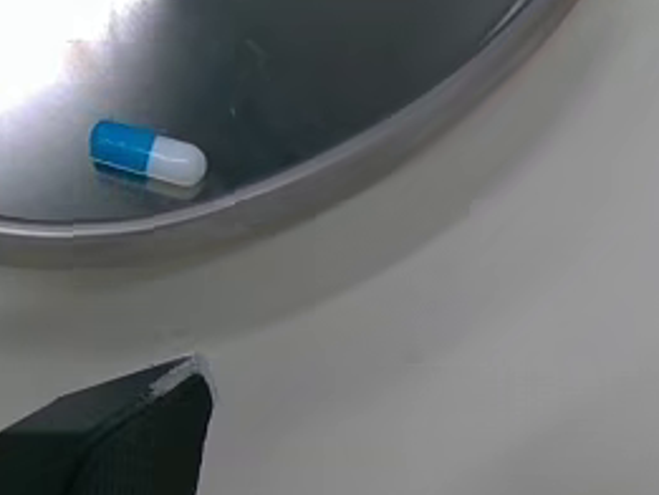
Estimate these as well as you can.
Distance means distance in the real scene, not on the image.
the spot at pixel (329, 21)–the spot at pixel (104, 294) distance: 2.6 inches
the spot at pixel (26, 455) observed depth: 2.9 inches
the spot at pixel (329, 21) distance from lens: 7.6 inches
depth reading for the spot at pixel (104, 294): 6.6 inches
